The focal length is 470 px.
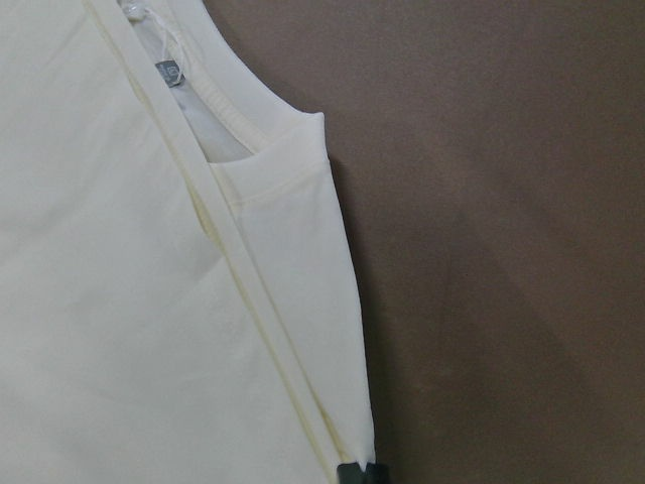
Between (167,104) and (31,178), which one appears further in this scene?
(31,178)

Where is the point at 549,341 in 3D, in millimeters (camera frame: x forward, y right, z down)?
(194, 94, 42)

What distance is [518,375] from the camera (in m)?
0.196

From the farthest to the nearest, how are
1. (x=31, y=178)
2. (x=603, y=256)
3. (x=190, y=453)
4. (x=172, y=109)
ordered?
(x=31, y=178) > (x=172, y=109) > (x=190, y=453) > (x=603, y=256)

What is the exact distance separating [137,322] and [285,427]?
0.098 metres

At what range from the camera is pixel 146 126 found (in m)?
0.251

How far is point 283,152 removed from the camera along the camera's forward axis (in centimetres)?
23.0

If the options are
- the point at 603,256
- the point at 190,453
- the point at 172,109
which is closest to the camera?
the point at 603,256

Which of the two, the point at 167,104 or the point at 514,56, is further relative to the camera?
the point at 167,104

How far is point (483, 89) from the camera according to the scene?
209 millimetres

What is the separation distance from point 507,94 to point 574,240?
70 mm

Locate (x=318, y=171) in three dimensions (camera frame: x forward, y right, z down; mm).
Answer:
(224, -2, -33)

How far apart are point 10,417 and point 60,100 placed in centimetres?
18.4

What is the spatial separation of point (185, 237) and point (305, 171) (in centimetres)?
7.1

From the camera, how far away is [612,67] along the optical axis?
0.651 feet

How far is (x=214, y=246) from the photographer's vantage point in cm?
23.6

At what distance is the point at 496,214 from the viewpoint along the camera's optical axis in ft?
0.669

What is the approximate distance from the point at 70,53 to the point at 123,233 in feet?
0.368

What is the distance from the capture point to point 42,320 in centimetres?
26.2

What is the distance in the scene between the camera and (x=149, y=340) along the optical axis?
0.241 metres

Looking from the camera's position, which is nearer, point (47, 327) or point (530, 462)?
point (530, 462)

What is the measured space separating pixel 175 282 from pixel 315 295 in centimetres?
7.8

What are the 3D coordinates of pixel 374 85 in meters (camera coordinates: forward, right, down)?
(0.222, 0.024, -0.074)
